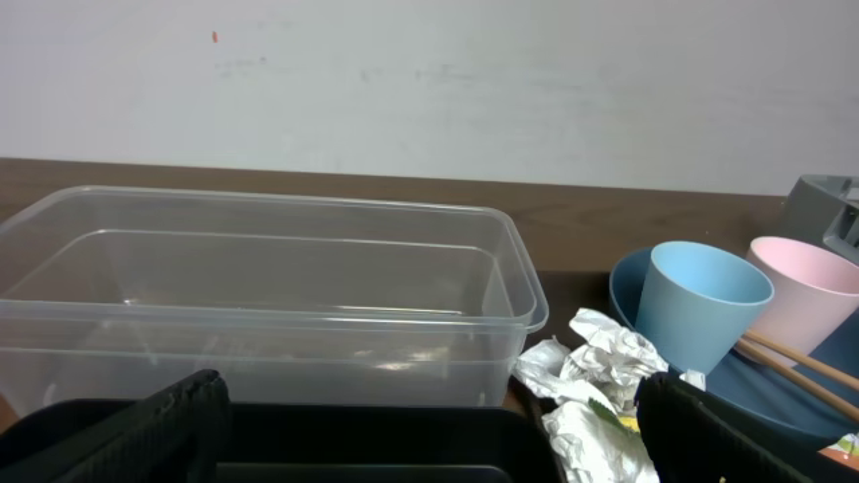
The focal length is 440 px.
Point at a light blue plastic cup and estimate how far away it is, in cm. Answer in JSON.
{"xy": [685, 322], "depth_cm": 28.7}
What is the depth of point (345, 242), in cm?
33.2
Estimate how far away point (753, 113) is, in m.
0.601
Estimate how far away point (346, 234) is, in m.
0.329
